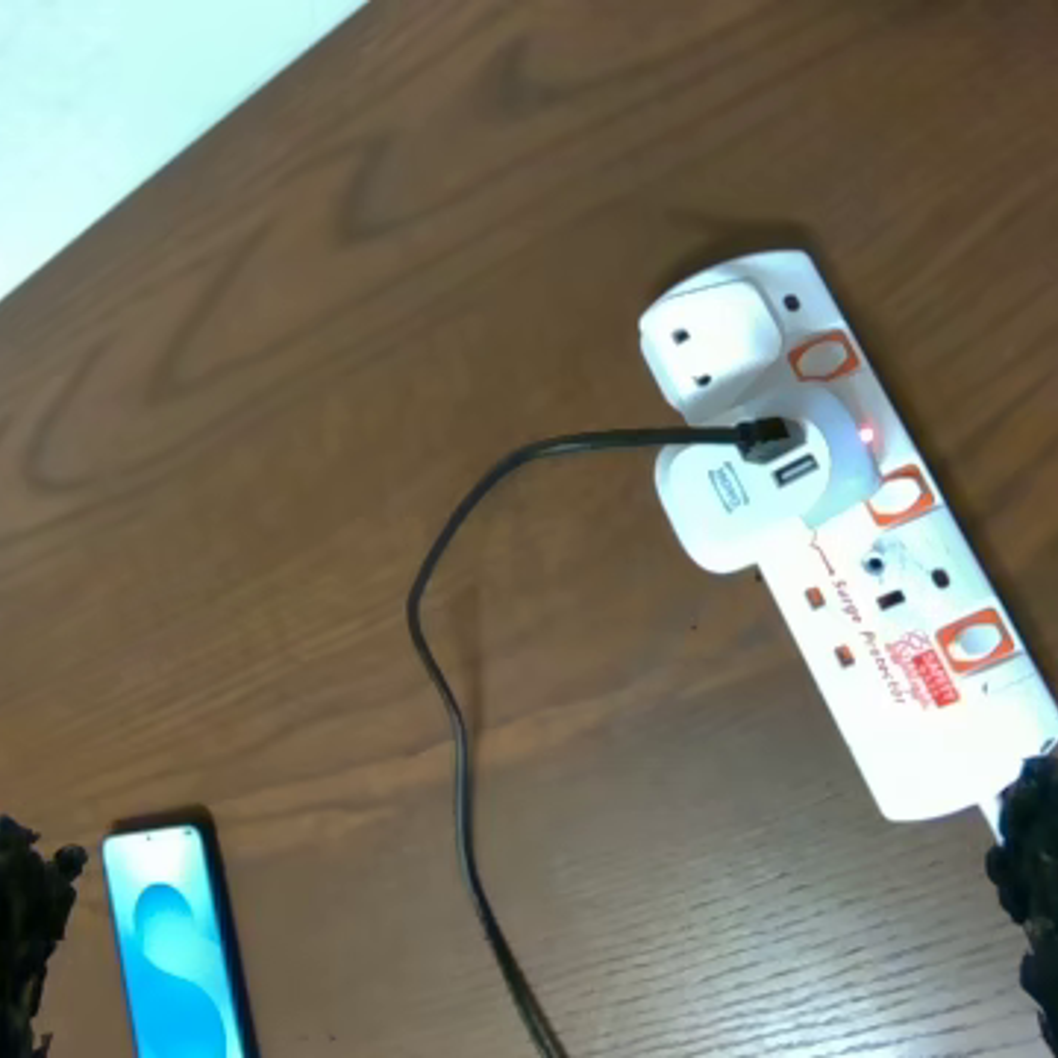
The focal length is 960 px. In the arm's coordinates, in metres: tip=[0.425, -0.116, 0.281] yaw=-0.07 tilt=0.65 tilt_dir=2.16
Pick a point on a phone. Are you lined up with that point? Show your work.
Phone: pixel (174, 924)
Going straight down, the gripper lands at: (812, 677)
Gap right in the picture ≈ -0.312 m
Gap up in the picture ≈ -0.140 m
Picture right, in the arm's axes = (cos(yaw), sin(yaw)) = (cos(-0.07), sin(-0.07)) = (0.998, -0.070)
Picture up, in the arm's axes = (-sin(yaw), cos(yaw)) = (0.070, 0.998)
Move = gap right × picture right + gap up × picture up = -0.312 × (0.998, -0.070) + (-0.140) × (0.070, 0.998) = (-0.321, -0.118) m
Goal = tip + move = (0.425, -0.116) + (-0.321, -0.118) = (0.104, -0.234) m
Length of the move = √((-0.321)² + (-0.118)²) = 0.342 m
Lined up (within 0.02 m)? 0.342 ≥ 0.02, so no
